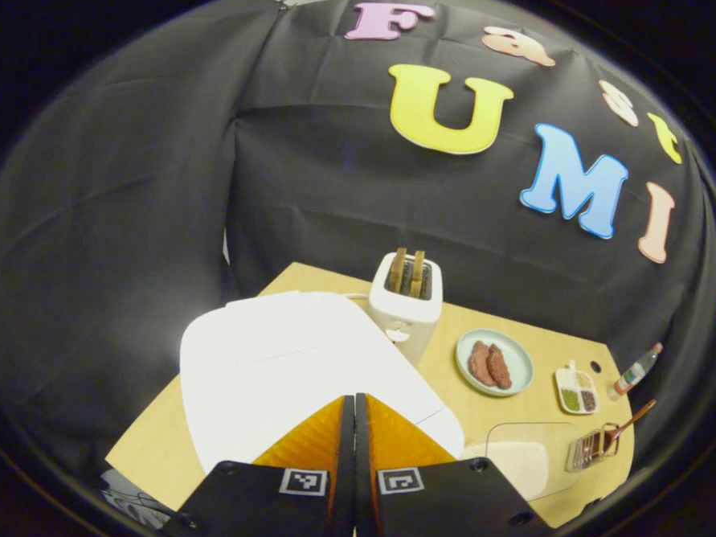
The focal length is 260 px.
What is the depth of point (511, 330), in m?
0.673
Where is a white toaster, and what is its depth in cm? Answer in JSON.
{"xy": [404, 316], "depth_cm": 43.4}
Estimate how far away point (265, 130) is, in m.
0.644
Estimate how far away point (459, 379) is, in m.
0.504
